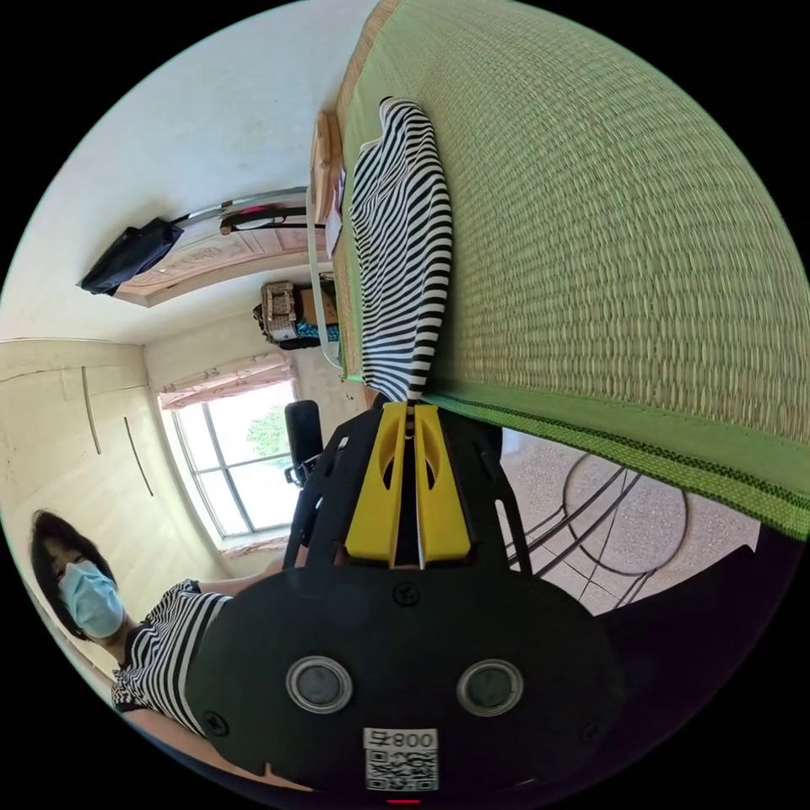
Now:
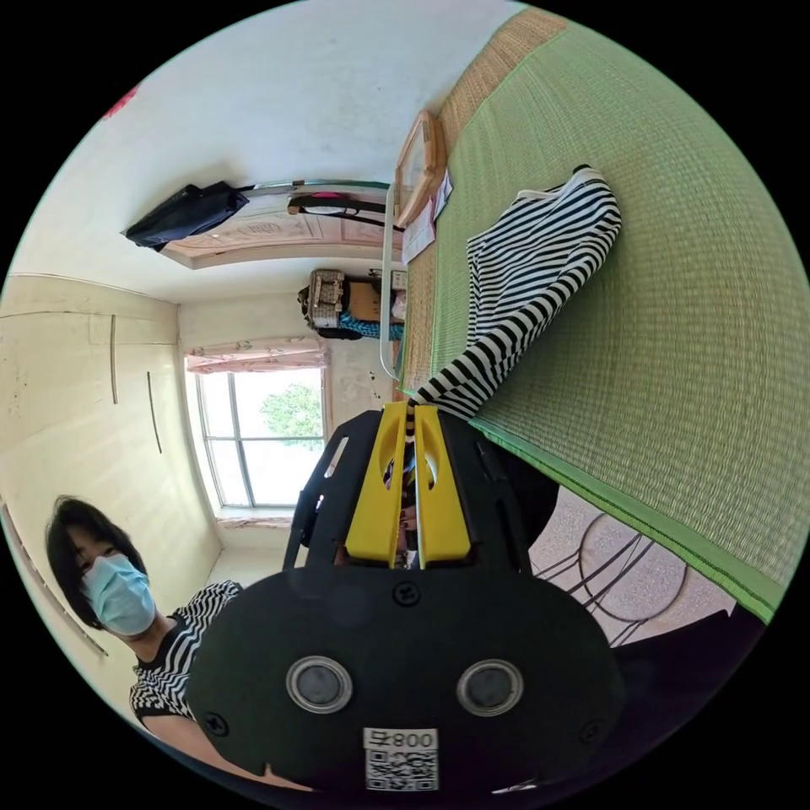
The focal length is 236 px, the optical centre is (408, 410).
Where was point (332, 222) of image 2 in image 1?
[267, 234]
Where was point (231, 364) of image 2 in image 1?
[203, 394]
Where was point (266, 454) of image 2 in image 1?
[255, 477]
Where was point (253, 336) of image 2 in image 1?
[219, 362]
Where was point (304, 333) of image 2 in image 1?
[266, 350]
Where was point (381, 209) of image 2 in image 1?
[304, 211]
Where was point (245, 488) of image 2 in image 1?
[242, 515]
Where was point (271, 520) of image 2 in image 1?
[272, 541]
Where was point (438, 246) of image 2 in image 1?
[344, 230]
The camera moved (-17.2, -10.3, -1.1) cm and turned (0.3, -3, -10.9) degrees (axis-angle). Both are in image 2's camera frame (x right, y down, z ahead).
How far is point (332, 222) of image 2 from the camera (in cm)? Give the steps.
Match in image 1: (267, 234)
Lens distortion: too large to triangulate
Depth ~ 149.1 cm
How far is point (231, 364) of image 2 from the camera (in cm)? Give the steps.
Match in image 1: (203, 394)
Lens distortion: too large to triangulate
Depth ~ 294.5 cm
